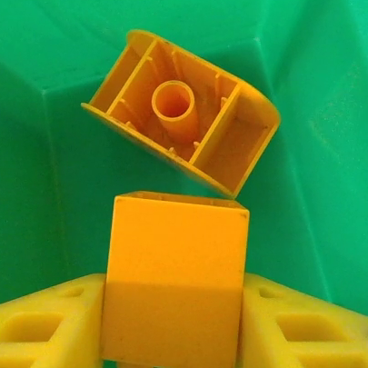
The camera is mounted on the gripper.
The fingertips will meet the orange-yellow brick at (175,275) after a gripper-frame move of 0.001 m to the right, 0.014 m up and 0.008 m back.
